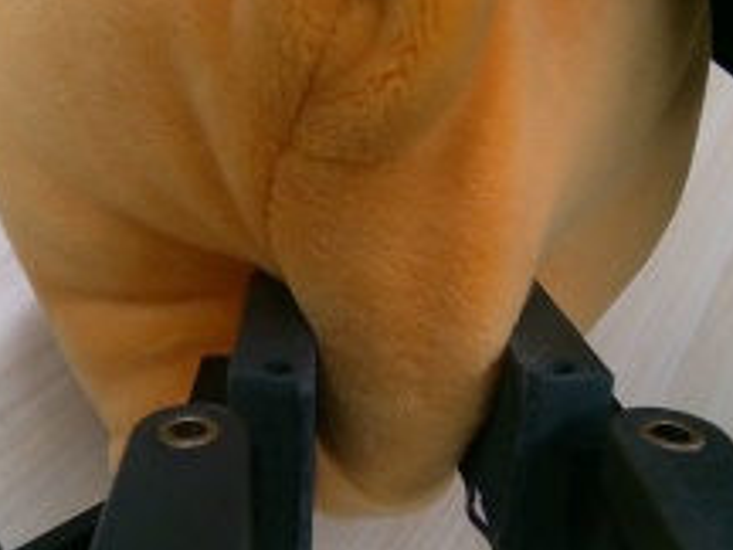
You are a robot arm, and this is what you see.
**What distance is there between the surface at [497, 273] and the surface at [398, 66]?**
Roughly 24 mm in a straight line.

**The surface at [398, 66] further away than the surface at [89, 249]? True or false?**
False.

**From this vantage point, how far off is the surface at [52, 89]?**
The camera is 79 mm from the surface at [52, 89].

**Find the depth of the surface at [643, 351].**
Roughly 232 mm from the viewpoint.

**Range to the surface at [497, 273]?**
Somewhere near 78 mm.

